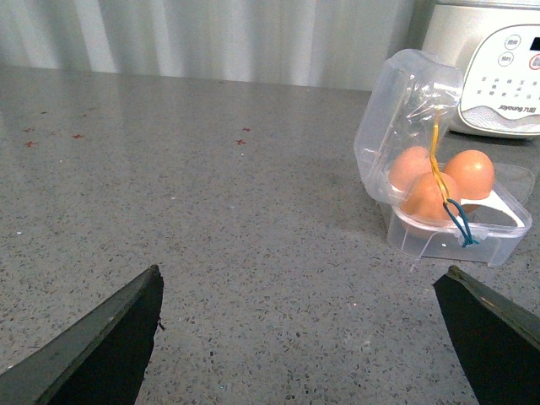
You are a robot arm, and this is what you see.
To get my fingers lined up with the smooth orange-brown egg at (469, 168), which way and how far do I move sideways? Reply in plain English. -> Roughly 156 mm right.
From the fingertips, how far forward (along the gripper axis) is the smooth orange-brown egg at (469, 168)? Reply in plain English. -> 176 mm forward.
